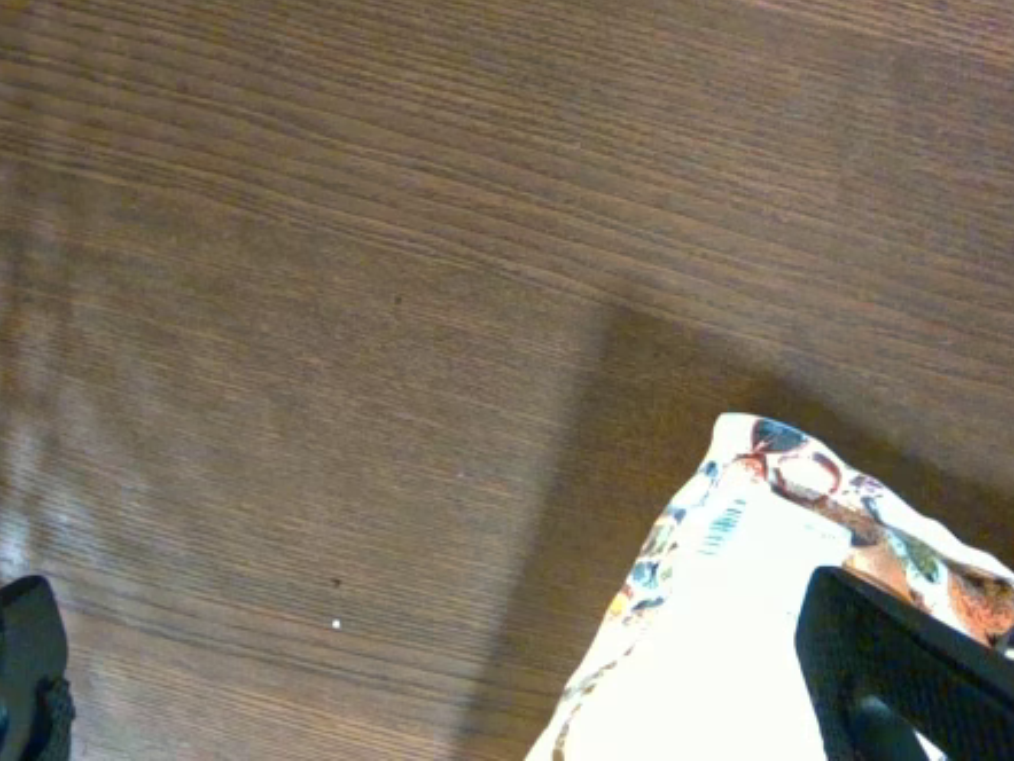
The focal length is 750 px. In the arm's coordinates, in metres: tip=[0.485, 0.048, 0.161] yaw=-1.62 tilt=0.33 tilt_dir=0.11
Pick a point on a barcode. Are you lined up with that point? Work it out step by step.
Barcode: at (721, 528)
Where the gripper would land: (459, 385)
Offset right in the image ~ 0.088 m
Offset up in the image ~ -0.043 m
Image right, in the arm's axes = (cos(yaw), sin(yaw)) = (cos(-1.62), sin(-1.62)) = (-0.049, -0.999)
Image up, in the arm's axes = (-sin(yaw), cos(yaw)) = (0.999, -0.049)
Move = offset right * image right + offset up * image up = 0.088 * (-0.049, -0.999) + (-0.043) * (0.999, -0.049) = (-0.047, -0.086) m
New position = tip + move = (0.485, 0.048) + (-0.047, -0.086) = (0.438, -0.038) m
Length of the move = sqrt((-0.047)**2 + (-0.086)**2) = 0.098 m
Lined up (within 0.02 m)? 0.098 >= 0.02, so no
